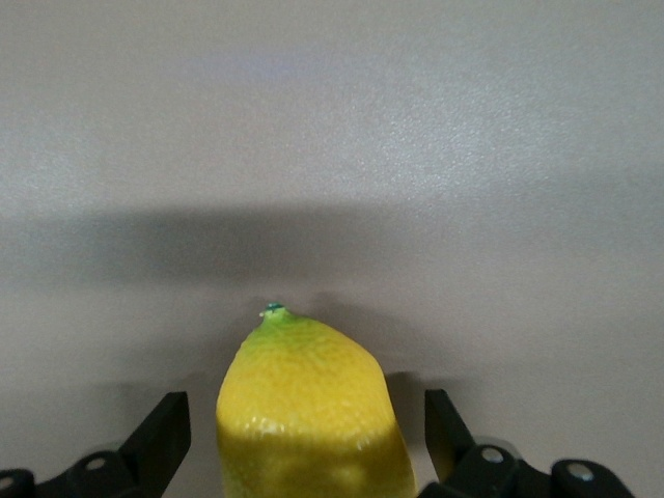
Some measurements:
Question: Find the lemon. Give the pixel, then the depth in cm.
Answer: (306, 416), 10.9 centimetres

